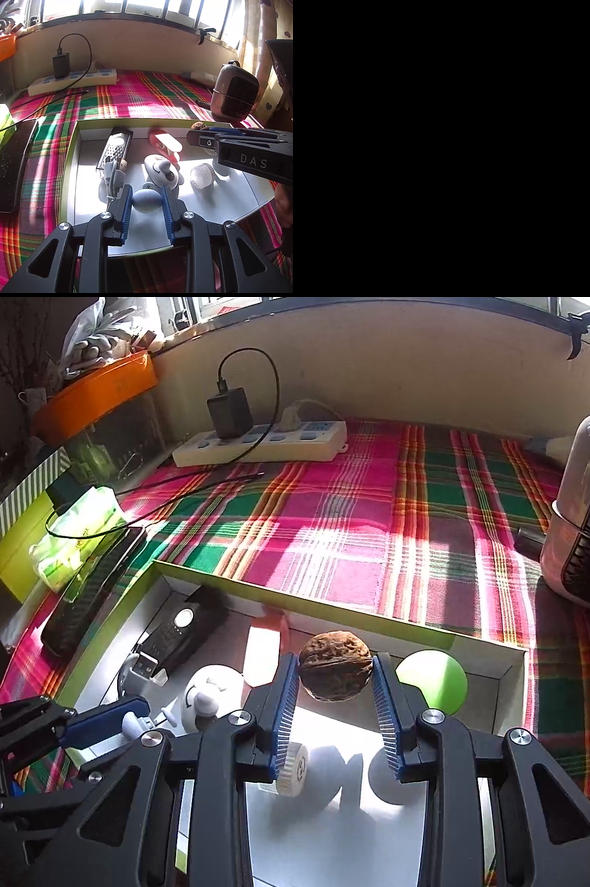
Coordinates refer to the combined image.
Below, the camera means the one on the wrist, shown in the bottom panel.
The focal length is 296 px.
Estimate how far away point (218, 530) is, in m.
0.26
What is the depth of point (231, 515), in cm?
26.7
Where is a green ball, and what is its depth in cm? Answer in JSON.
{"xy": [433, 680], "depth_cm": 11.7}
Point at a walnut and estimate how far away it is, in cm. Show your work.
Position in the image: (334, 673)
Edge pixels: (298, 666), (371, 666)
Apparent span = 371 - 298 = 73 px
Real span ≈ 2.9 cm
Depth = focal length × real span / apparent span = 296 × 2.9 / 73 = 11.8 cm
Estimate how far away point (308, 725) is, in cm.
14.0
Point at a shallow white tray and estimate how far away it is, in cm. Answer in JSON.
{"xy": [488, 649], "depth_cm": 12.2}
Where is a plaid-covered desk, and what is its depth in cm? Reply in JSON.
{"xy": [382, 515], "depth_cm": 24.1}
